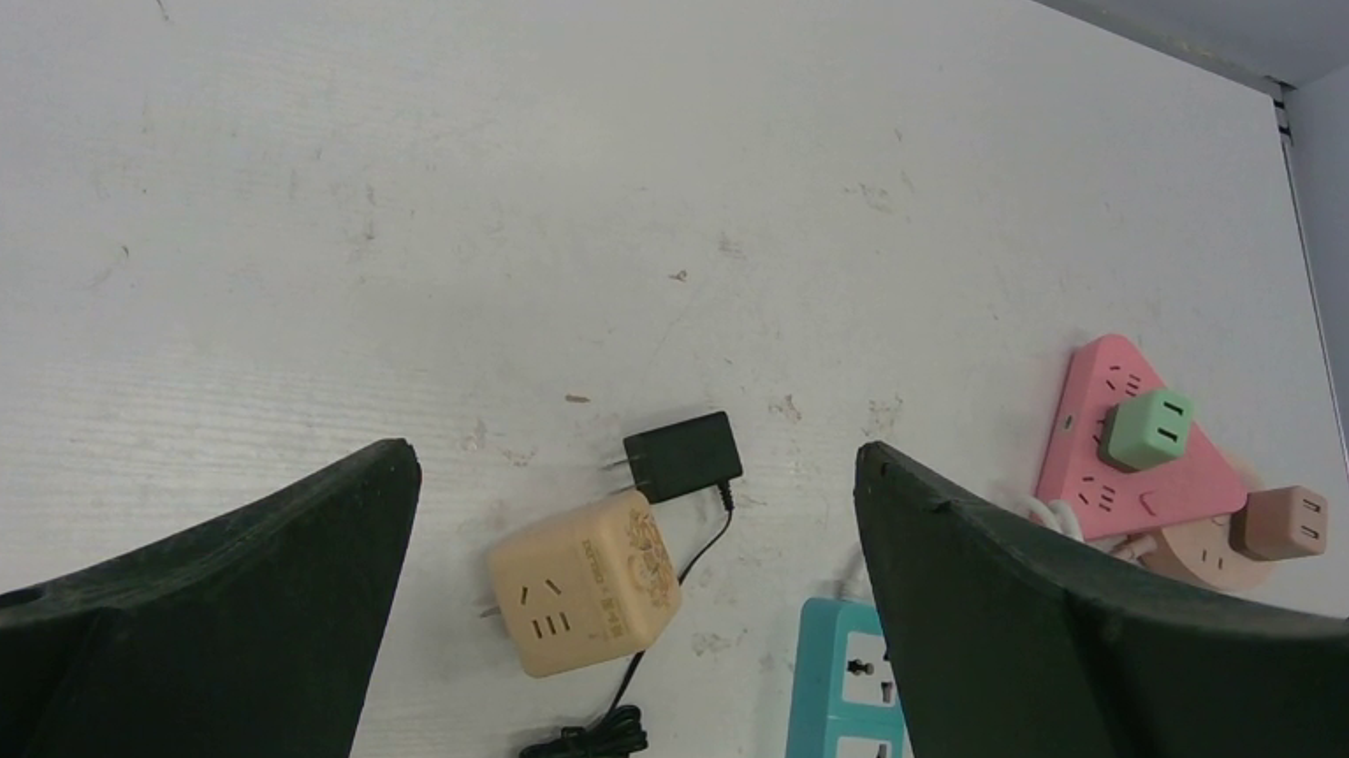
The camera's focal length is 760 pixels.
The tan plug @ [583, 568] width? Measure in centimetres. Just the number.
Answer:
7.2
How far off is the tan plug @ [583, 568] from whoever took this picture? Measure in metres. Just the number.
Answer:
0.294
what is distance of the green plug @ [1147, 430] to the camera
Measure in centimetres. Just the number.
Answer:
44.1
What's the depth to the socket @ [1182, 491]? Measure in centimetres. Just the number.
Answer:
47.6
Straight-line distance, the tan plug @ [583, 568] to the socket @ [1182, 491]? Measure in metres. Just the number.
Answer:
0.404
